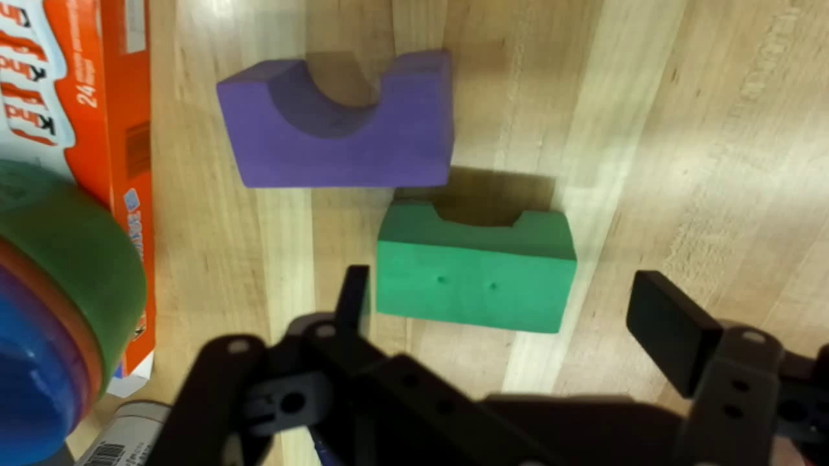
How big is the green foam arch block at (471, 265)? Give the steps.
True size ≈ 7.3 cm
Edge pixels: (377, 258), (574, 274)
Size in pixels = √((574 - 377)² + (274 - 258)²) = 198 px
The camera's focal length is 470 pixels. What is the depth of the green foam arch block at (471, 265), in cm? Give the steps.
Depth = focal length · true size / size in pixels = 470 · 7.3 / 198 = 17.3 cm
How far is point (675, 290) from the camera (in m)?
0.140
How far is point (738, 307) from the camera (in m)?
0.214
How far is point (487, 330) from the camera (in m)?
0.243
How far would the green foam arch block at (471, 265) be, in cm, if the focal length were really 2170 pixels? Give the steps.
Depth = focal length · true size / size in pixels = 2170 · 7.3 / 198 = 80.0 cm
